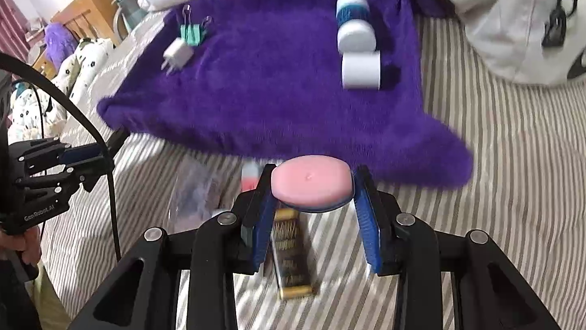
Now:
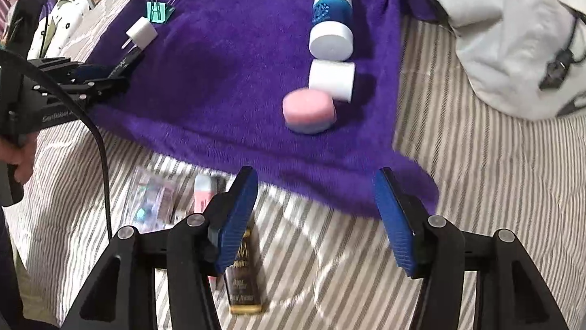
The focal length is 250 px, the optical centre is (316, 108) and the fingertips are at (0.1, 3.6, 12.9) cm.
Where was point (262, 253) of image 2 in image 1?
[311, 233]
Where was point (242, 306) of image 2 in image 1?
[292, 288]
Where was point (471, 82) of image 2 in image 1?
[485, 61]
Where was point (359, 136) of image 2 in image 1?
[393, 112]
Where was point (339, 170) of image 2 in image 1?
[380, 142]
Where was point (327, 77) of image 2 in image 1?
[358, 67]
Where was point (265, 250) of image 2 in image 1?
[314, 229]
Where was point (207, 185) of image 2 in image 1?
[255, 172]
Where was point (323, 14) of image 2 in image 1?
[346, 16]
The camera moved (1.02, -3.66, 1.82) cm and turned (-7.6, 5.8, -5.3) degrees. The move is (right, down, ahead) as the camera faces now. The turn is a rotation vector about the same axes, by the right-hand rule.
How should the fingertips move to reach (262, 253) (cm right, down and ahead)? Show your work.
Match in image 1: (311, 233)
Lens distortion: too large to triangulate
Estimated depth ≈ 14.7 cm
Right of the camera ≈ -3.7 cm
Down from the camera ≈ 10.0 cm
Offset = (right, down, depth) − fingertips = (-3.7, 10.0, 14.7) − (0.1, 3.6, 12.9) = (-3.8, 6.4, 1.8) cm
Between the fingers? no
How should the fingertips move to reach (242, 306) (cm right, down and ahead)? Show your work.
Match in image 1: (292, 288)
Lens distortion: too large to triangulate
Estimated depth ≈ 12.1 cm
Right of the camera ≈ -4.9 cm
Down from the camera ≈ 13.1 cm
Offset = (right, down, depth) − fingertips = (-4.9, 13.1, 12.1) − (0.1, 3.6, 12.9) = (-5.0, 9.5, -0.8) cm
Between the fingers? no
